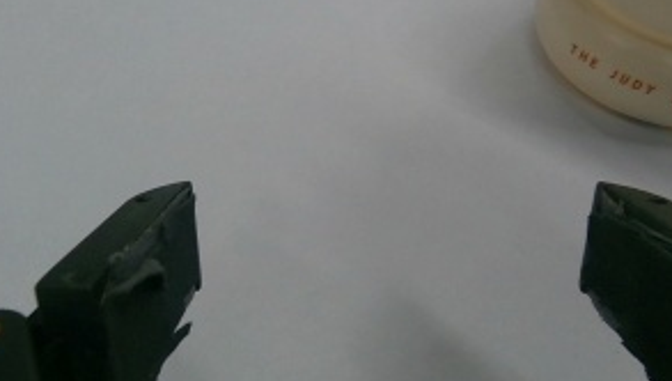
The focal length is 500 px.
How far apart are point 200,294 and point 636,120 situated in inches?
6.56

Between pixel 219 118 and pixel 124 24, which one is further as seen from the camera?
pixel 124 24

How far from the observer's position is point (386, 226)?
0.163 m

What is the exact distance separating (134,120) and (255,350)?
107 mm

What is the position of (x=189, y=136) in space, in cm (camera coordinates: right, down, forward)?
(-5.5, -2.0, 18.9)

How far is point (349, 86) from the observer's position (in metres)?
0.200

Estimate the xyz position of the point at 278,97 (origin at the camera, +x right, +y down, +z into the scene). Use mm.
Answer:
(-23, -37, 198)

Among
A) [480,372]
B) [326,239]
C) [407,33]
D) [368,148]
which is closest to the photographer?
[480,372]

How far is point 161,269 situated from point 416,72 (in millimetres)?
150

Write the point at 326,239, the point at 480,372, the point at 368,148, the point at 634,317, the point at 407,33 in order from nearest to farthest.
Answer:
the point at 634,317 → the point at 480,372 → the point at 326,239 → the point at 368,148 → the point at 407,33

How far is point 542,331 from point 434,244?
0.131ft

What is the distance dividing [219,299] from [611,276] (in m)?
0.107

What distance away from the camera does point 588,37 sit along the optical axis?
6.65 inches

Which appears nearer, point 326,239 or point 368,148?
point 326,239

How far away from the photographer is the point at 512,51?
0.682 ft

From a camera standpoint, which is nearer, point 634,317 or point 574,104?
point 634,317

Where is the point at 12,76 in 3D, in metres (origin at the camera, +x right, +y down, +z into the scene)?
(-0.140, -0.049, 0.216)

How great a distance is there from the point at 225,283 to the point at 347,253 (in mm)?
39

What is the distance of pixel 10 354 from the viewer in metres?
0.060

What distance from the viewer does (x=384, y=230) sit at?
162 millimetres

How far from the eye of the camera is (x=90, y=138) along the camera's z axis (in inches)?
7.55

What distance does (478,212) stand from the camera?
0.538 feet

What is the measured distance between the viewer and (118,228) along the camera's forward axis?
0.079m
